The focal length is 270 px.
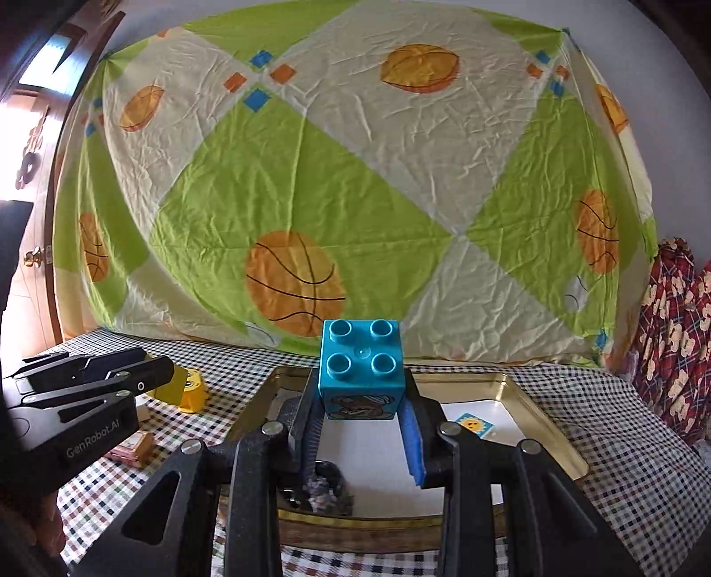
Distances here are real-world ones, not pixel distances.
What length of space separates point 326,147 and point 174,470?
16.16 inches

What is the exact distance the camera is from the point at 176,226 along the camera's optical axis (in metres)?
0.38

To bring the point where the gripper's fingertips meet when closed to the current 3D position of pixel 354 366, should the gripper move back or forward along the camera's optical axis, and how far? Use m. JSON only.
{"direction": "back", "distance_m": 0.030}

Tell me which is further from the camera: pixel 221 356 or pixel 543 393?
pixel 221 356

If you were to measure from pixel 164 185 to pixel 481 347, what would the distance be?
617 mm

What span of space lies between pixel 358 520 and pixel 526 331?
16.02 inches

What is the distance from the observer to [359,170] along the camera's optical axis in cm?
36.0

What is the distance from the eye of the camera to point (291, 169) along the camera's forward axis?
1.181 feet

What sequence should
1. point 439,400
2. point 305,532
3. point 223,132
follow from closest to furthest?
point 305,532, point 439,400, point 223,132

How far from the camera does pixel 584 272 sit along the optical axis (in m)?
0.37

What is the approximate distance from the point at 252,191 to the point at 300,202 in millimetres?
80

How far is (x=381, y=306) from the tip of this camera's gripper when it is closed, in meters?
0.28

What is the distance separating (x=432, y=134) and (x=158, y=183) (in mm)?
477

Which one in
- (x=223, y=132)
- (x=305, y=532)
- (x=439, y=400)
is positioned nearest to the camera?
(x=305, y=532)

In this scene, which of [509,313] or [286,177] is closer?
[286,177]

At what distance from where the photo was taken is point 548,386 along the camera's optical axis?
1.117 feet

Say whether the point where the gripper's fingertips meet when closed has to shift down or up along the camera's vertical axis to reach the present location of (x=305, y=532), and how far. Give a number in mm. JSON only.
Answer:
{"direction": "down", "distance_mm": 104}

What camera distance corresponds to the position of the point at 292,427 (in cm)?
8.0

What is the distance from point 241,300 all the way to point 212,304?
0.239 ft

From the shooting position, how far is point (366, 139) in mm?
349

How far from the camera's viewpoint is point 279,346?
1.522 ft

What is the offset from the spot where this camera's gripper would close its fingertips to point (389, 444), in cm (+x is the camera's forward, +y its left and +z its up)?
(12.2, -3.0, -10.4)

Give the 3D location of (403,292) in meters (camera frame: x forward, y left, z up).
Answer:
(0.396, -0.066, 0.019)

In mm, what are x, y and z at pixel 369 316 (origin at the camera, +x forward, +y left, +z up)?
(406, -17, -16)

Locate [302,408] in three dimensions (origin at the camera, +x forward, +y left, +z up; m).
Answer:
(0.089, 0.019, -0.036)

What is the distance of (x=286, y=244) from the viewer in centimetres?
38.6

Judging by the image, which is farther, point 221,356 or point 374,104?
point 221,356
